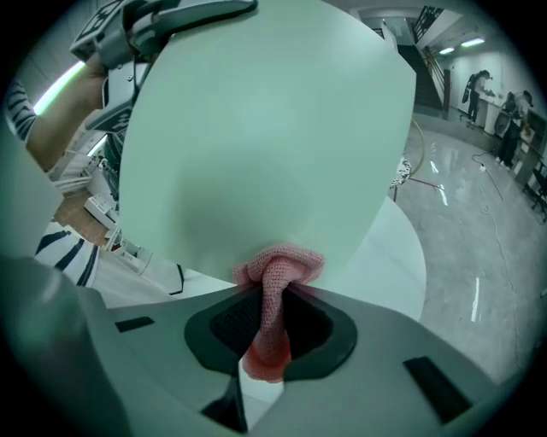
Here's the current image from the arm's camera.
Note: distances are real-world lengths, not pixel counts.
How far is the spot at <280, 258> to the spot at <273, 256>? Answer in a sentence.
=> The real-world distance between the spot at <280, 258> and the spot at <273, 256> is approximately 0.6 cm.
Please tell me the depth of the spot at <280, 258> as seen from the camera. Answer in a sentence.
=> The camera sees the spot at <280, 258> at a depth of 10.1 cm.
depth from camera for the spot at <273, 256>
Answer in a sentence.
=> The picture puts the spot at <273, 256> at a depth of 10.3 cm.
